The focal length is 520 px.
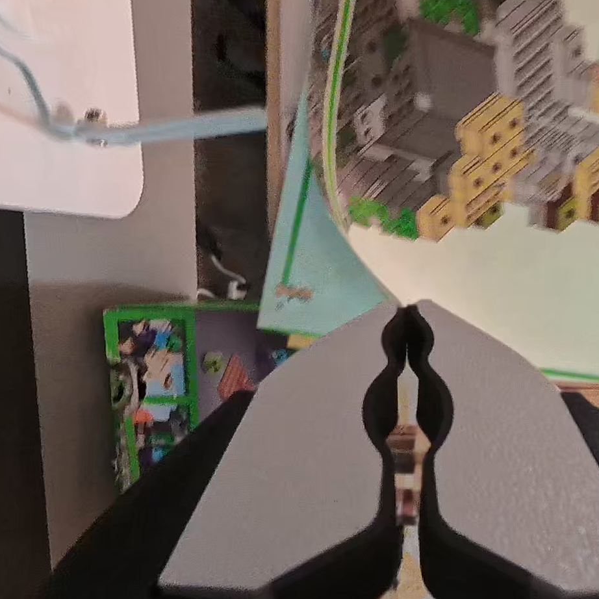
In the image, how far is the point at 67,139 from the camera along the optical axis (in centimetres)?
33.2

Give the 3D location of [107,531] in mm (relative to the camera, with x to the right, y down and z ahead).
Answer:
(-24, 32, 75)

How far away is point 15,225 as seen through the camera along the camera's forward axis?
0.307 metres

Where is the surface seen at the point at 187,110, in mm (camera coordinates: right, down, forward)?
(-76, -139, 435)

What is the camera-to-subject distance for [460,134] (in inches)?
7.15

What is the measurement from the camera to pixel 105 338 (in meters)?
0.343

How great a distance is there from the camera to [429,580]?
7.1cm

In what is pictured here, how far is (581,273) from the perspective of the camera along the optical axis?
0.665 ft

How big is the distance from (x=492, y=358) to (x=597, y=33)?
0.158 m

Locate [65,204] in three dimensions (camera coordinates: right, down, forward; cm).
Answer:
(-12.2, -4.9, 32.9)

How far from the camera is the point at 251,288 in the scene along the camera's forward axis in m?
1.933

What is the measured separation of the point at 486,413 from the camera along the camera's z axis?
84 mm

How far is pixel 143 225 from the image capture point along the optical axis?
39.0 cm
